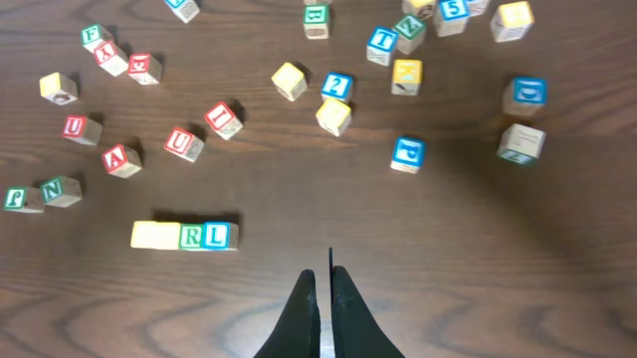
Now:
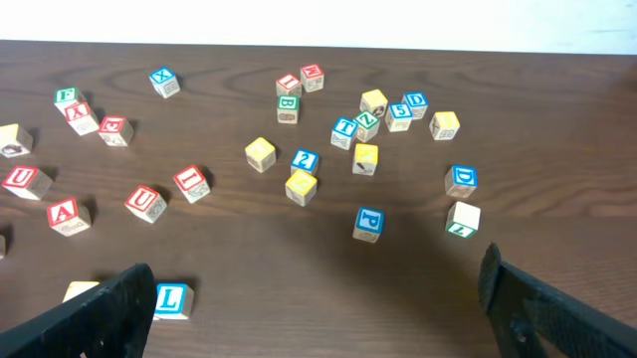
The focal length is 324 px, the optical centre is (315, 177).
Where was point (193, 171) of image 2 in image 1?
[222, 108]
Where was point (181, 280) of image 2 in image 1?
[226, 217]
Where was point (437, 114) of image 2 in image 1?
[502, 8]
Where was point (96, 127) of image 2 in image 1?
[125, 67]
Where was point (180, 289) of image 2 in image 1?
[224, 227]
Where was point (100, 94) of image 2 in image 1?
[123, 27]
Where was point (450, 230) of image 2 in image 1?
[503, 156]
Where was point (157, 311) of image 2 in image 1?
[207, 247]
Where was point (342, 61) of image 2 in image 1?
out of view
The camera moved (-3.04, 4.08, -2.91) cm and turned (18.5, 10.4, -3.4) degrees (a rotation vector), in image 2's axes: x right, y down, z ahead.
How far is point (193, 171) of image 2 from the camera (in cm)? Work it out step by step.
Same point in image 1: (222, 108)
Lens distortion: small
With the camera's turn undone = (222, 108) rotated by (-18.5, -10.4, 3.4) degrees = (158, 205)
Disparity in x = 158 - 193 = -35 px
Pixels from centre = 158 - 315 = -157 px
Depth = (focal length × move right - pixels from centre × move ahead) / disparity = (324 × (-3.04) - (-157) × (-2.91)) / (-35) = (-984.96 - 456.87) / (-35) = -1441.83 / (-35) = 41.2 cm
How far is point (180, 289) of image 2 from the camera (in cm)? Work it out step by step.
Same point in image 1: (224, 227)
Lens distortion: small
With the camera's turn undone = (224, 227) rotated by (-18.5, -10.4, 3.4) degrees = (134, 344)
Disparity in y = 344 - 289 = 55 px
Pixels from centre = 344 - 177 = 167 px
Depth = (focal length × move down - pixels from centre × move ahead) / disparity = (324 × 4.08 - 167 × (-2.91)) / 55 = (1321.92 - (-485.97)) / 55 = 1807.89 / 55 = 32.9 cm
